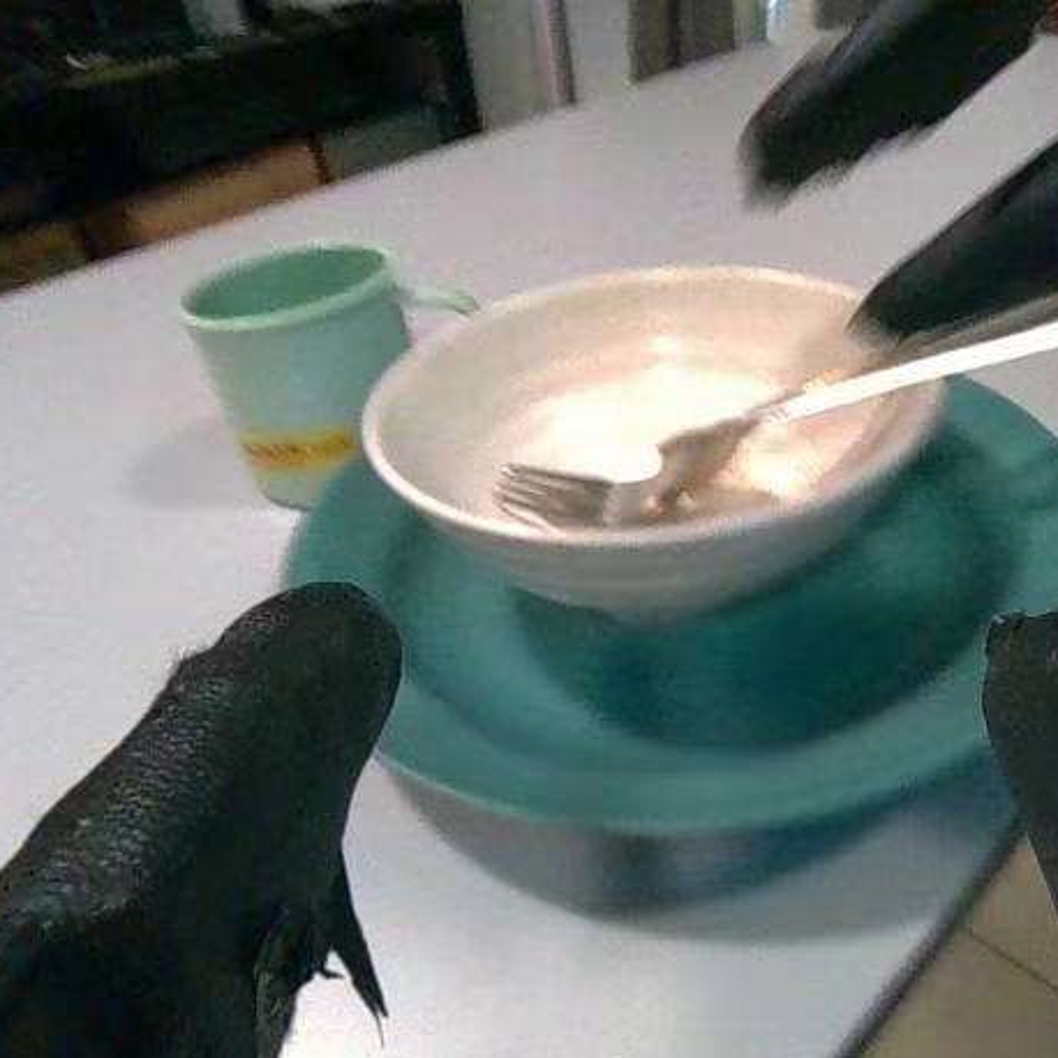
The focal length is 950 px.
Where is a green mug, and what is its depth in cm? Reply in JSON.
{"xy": [303, 356], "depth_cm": 31.8}
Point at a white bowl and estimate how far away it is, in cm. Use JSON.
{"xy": [647, 428], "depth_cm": 30.0}
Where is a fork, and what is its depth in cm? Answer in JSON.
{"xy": [788, 414], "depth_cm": 23.4}
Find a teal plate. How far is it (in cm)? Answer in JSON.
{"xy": [950, 627], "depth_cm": 24.8}
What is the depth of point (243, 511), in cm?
36.2
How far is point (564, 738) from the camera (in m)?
0.239
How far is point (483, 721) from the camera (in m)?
0.239
